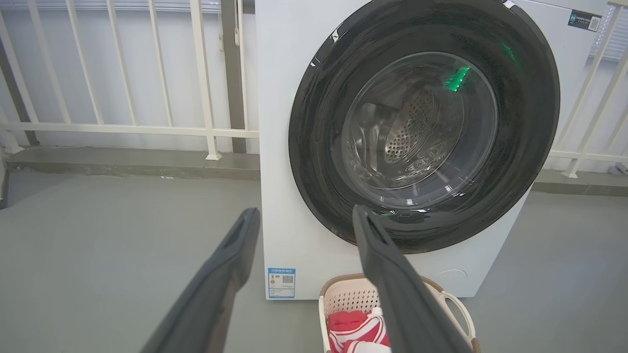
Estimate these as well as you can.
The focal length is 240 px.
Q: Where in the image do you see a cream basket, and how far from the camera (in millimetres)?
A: (343, 296), 547 mm
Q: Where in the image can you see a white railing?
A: (122, 128)
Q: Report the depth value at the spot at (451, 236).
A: approx. 487 mm
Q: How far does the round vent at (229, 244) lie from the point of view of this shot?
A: The camera can't see the round vent from here.
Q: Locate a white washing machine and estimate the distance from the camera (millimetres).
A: (280, 147), 430 mm
